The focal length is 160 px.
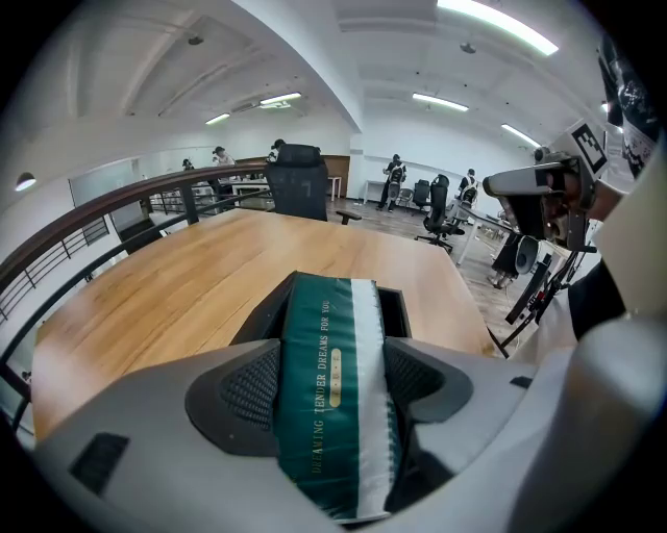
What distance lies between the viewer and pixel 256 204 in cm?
247.3

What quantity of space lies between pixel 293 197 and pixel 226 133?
20.312ft

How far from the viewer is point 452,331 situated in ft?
0.727

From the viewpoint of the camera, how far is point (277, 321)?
0.403ft

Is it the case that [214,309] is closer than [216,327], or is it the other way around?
[216,327]

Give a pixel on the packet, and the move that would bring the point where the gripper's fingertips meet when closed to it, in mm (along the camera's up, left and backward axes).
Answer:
(331, 387), offset (-10, 8, 42)

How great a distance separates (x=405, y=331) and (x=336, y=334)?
7.4cm

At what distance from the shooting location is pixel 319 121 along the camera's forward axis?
373.1 centimetres

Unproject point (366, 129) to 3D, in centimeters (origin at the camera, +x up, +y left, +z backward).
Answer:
(375.6, -95.4, -357.3)

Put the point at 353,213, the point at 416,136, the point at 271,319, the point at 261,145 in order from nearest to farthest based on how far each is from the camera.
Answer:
the point at 271,319
the point at 353,213
the point at 416,136
the point at 261,145

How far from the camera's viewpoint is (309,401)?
6.2 centimetres

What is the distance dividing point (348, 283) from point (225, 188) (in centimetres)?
325.8

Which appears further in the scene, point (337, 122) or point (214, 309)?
point (337, 122)

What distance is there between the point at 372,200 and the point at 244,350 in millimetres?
5258

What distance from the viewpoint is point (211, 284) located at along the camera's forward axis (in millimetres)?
265

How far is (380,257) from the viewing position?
414 mm

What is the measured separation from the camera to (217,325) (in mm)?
197

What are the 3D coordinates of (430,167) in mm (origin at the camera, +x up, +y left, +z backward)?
(2735, -2802, -3624)
